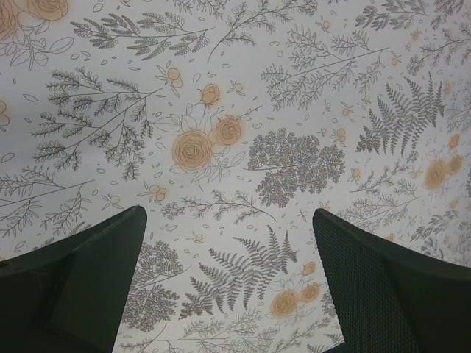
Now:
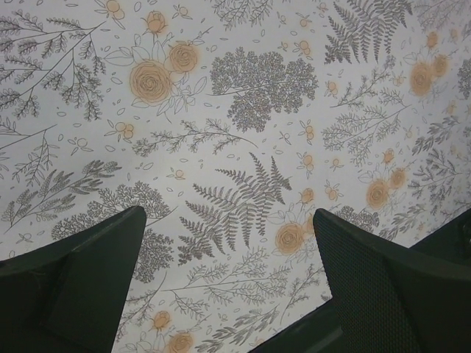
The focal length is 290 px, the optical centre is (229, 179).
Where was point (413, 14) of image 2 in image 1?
[444, 116]
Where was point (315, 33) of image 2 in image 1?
[353, 123]
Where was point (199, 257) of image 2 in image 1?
[199, 314]
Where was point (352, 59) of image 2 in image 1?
[380, 151]
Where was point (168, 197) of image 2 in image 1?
[184, 258]
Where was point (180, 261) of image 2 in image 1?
[181, 315]
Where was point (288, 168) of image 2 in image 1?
[299, 243]
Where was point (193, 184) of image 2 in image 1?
[210, 249]
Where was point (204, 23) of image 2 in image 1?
[255, 101]
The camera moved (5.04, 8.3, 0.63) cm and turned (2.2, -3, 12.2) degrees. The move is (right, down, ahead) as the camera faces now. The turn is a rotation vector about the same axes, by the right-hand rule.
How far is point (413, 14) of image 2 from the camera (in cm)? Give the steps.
In image 1: (444, 116)
Lens distortion: small
With the camera's turn undone = (444, 116) rotated by (-2.2, 3, -12.2) degrees = (448, 78)
Shift in y = 78 - 14 = 64 px
Pixels from centre = 78 - 179 = -101 px
Depth = (focal length × move down - pixels from centre × move ahead) / shift = (290 × 8.3 - (-101) × 0.63) / 64 = (2407 - (-63.63)) / 64 = 2470.63 / 64 = 38.6 cm
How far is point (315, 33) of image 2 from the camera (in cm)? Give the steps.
In image 1: (353, 123)
Lens distortion: small
With the camera's turn undone = (353, 123) rotated by (-2.2, 3, -12.2) degrees = (356, 106)
Shift in y = 106 - 33 = 73 px
Pixels from centre = 106 - 179 = -73 px
Depth = (focal length × move down - pixels from centre × move ahead) / shift = (290 × 8.3 - (-73) × 0.63) / 73 = (2407 - (-45.99)) / 73 = 2452.99 / 73 = 33.6 cm
